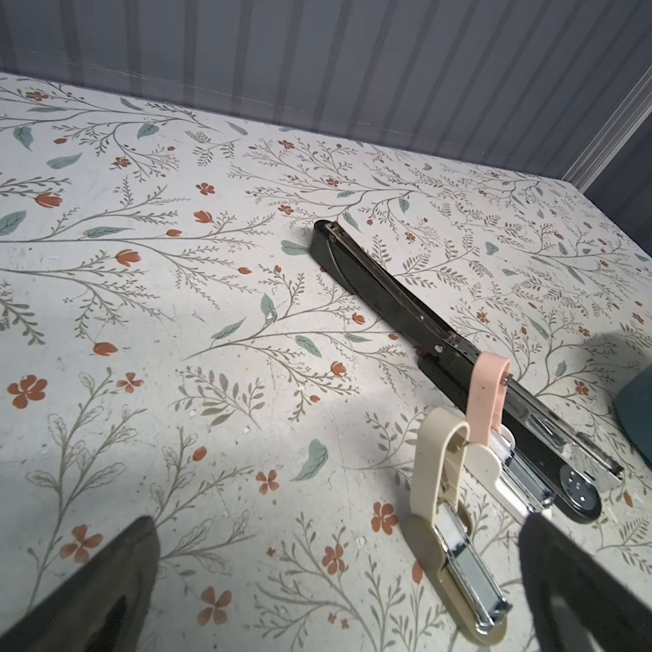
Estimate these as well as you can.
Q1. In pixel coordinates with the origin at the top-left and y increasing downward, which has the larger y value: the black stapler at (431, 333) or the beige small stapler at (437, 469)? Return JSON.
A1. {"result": "the beige small stapler"}

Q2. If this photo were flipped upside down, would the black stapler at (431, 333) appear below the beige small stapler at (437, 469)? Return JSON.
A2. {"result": "yes"}

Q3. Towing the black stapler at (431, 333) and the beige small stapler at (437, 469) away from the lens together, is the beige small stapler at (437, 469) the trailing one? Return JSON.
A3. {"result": "yes"}

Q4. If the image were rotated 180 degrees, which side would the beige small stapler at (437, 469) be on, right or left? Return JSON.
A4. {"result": "left"}

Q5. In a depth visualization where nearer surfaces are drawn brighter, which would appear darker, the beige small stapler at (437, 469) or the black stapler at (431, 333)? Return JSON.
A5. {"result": "the black stapler"}

